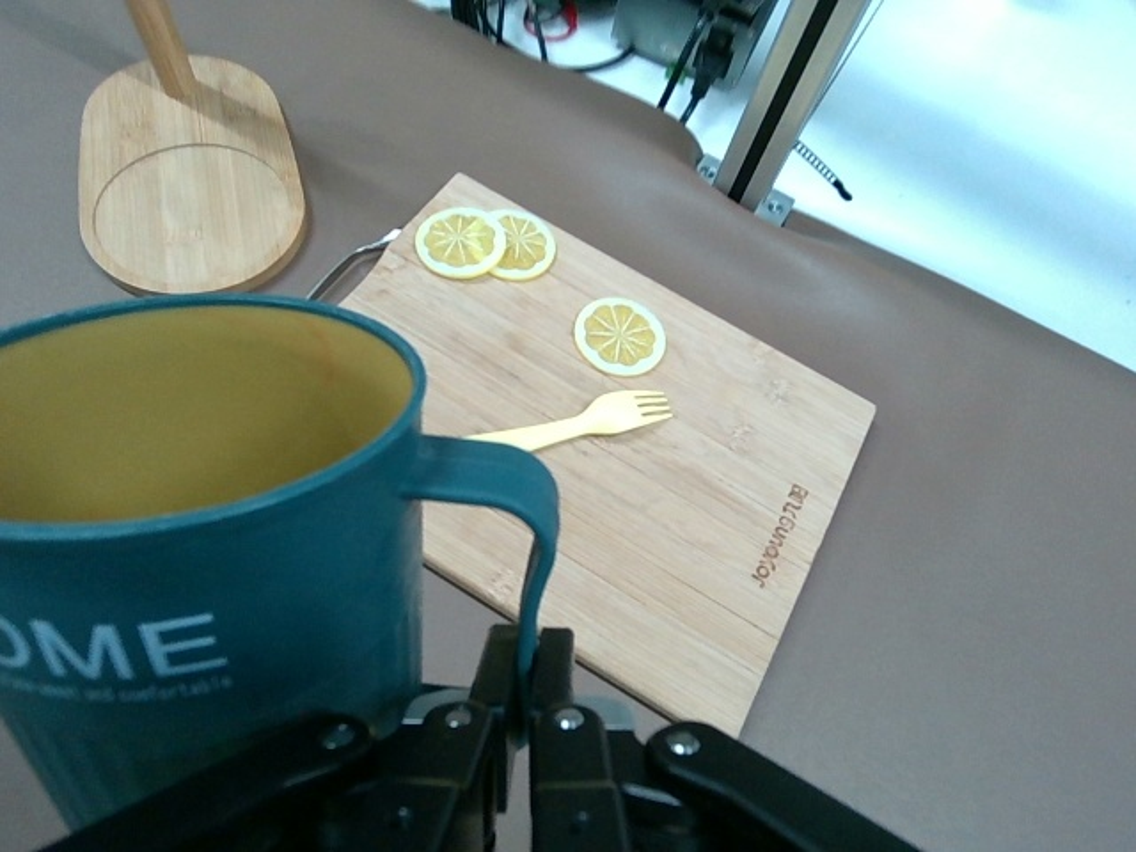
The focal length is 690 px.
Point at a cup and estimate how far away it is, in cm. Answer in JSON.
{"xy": [219, 462], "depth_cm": 13.1}
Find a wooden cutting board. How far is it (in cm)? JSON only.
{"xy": [696, 515], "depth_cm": 39.7}
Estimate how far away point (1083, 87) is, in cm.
68.2
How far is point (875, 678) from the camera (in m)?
0.387
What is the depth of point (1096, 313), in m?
0.547
